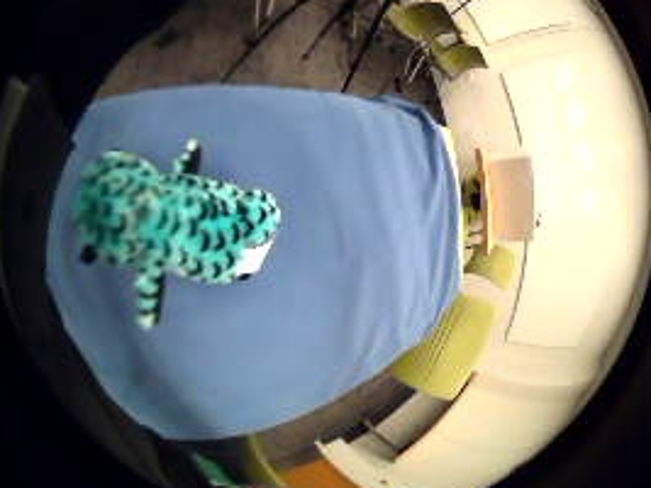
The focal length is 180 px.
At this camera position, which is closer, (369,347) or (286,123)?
(286,123)

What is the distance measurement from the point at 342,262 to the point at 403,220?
0.402 feet

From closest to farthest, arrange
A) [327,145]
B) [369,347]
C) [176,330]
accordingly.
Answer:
[176,330]
[327,145]
[369,347]

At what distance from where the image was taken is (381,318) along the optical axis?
263mm

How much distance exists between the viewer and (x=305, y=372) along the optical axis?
20.6 cm

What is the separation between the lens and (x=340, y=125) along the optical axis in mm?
181

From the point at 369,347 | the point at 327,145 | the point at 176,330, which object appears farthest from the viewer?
the point at 369,347

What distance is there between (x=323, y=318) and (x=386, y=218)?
14.8 cm

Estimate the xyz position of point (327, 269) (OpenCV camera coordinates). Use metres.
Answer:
(0.003, 0.027, 0.196)

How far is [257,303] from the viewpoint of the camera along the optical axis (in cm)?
16.4

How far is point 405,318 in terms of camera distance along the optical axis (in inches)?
11.92

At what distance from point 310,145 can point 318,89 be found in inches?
44.73

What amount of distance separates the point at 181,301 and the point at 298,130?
0.190 meters

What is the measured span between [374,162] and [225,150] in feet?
0.566

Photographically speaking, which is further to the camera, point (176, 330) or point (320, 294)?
point (320, 294)

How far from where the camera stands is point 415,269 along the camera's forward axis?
29.4cm

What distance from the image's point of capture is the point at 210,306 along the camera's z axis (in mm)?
142

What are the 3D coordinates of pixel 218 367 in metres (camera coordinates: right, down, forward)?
(-0.106, 0.129, 0.151)

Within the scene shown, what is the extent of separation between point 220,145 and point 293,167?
68 mm

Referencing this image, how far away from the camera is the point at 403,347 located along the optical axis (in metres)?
0.327

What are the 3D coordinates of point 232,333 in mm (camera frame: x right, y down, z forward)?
(-86, 87, 155)

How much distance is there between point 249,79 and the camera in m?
0.698

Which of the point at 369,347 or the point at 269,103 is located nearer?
the point at 269,103
